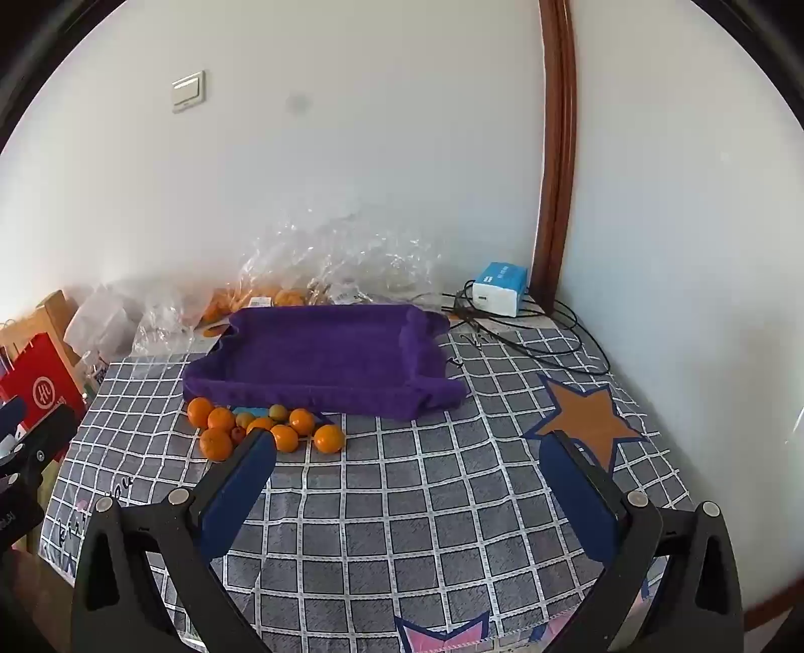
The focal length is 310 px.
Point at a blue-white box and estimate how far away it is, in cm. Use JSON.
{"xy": [498, 291], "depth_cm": 55.3}
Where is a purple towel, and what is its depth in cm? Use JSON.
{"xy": [325, 359], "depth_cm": 45.8}
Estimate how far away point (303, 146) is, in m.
0.501
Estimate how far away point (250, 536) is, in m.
0.232
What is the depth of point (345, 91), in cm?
44.8
